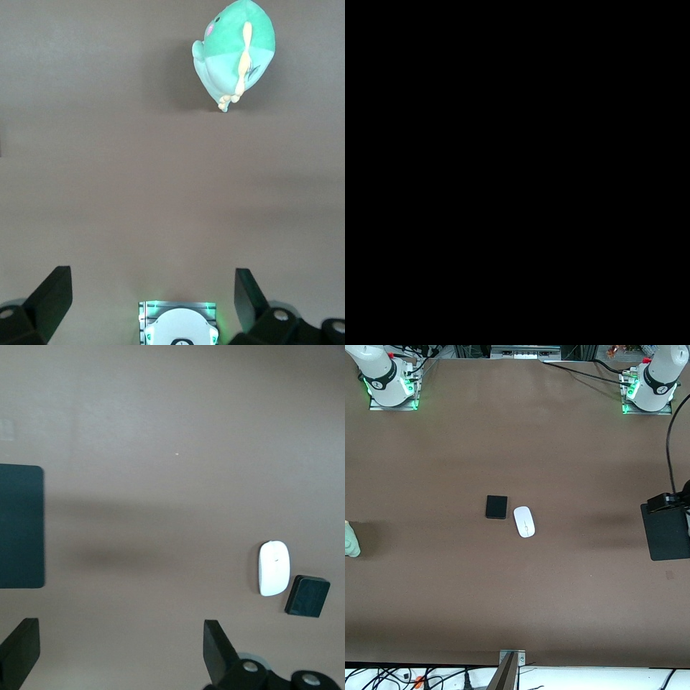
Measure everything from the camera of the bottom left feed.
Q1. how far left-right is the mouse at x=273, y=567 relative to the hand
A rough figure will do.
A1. 26 cm right.

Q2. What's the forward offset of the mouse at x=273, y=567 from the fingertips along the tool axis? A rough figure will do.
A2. 35 cm.

